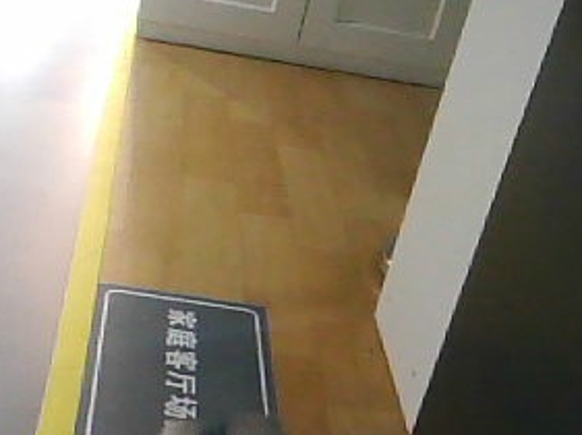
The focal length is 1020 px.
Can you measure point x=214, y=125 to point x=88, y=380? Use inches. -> about 44.7 in
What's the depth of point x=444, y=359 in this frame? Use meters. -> about 1.451 m
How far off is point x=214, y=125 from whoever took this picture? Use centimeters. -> about 265.0 cm
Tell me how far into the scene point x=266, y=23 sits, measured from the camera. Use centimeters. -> about 318.8 cm
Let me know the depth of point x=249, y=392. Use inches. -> about 66.8 in
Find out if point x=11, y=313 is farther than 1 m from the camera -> yes
